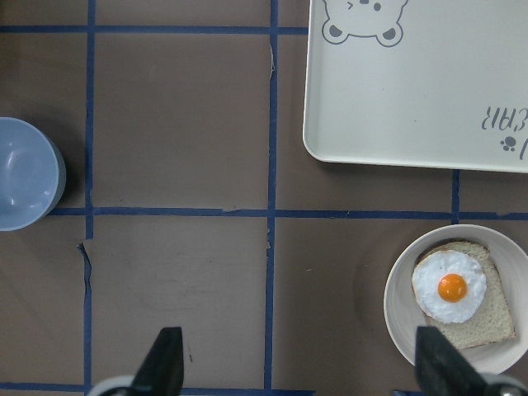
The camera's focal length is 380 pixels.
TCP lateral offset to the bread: right 0.268 meters
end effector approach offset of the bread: 0.310 meters
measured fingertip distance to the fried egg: 0.380 meters
